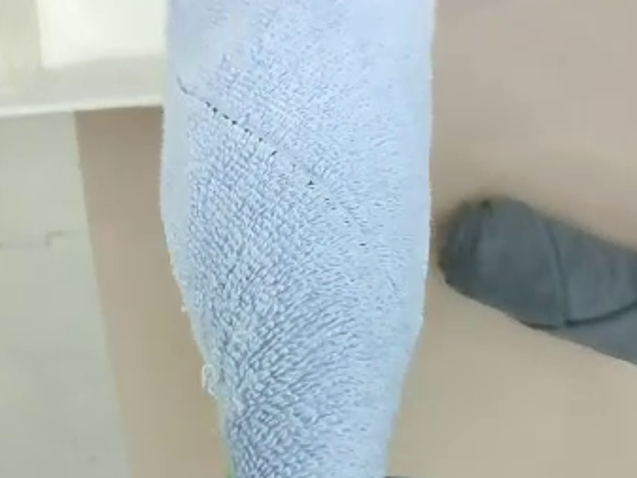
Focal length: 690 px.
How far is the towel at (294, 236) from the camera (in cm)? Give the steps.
Physical size ≈ 5.1 cm
Endpoints: (166, 235), (427, 239)
Apparent size = √((427 - 166)² + (239 - 235)²) = 261 px
Depth = focal length · physical size / apparent size = 690 · 5.1 / 261 = 13.5 cm
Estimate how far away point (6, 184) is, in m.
1.477
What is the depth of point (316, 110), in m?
0.123
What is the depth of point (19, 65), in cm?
45.5
